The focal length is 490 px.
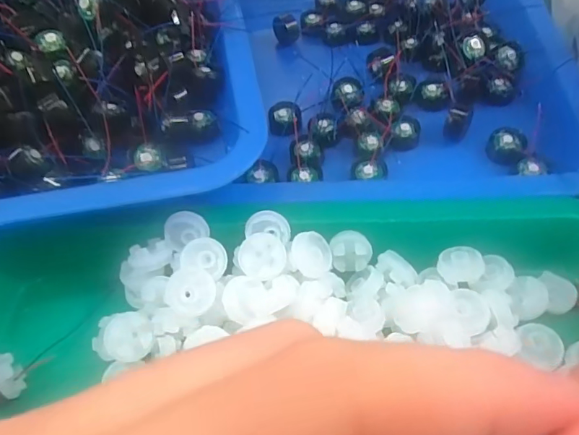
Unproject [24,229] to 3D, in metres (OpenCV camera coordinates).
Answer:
(-0.134, 0.006, 0.248)

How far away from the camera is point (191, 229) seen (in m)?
0.23

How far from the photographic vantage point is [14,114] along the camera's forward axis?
0.796 ft

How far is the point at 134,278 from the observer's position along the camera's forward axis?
23.5 centimetres

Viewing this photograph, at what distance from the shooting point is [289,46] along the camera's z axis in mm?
379

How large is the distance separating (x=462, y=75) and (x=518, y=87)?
0.121 feet

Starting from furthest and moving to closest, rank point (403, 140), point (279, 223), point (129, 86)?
point (403, 140) > point (129, 86) > point (279, 223)

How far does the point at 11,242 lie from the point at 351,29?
27.2cm

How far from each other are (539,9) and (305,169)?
0.20 metres

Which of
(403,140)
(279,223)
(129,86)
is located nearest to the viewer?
(279,223)

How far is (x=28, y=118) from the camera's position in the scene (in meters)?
0.24

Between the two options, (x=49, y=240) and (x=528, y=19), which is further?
(x=528, y=19)

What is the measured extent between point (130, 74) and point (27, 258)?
0.11 meters

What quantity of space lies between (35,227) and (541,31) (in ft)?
1.06

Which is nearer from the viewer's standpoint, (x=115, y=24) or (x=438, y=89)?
(x=115, y=24)

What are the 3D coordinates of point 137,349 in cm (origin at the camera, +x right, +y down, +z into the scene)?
(-6.7, 5.8, 21.7)

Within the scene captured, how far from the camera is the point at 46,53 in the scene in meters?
0.27

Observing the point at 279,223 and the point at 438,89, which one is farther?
the point at 438,89

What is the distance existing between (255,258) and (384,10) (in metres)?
0.25

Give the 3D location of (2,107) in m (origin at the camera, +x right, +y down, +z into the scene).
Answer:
(-0.142, -0.054, 0.242)

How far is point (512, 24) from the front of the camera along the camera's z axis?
338 millimetres

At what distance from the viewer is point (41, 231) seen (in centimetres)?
24.9

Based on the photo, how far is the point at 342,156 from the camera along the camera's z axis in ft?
1.00
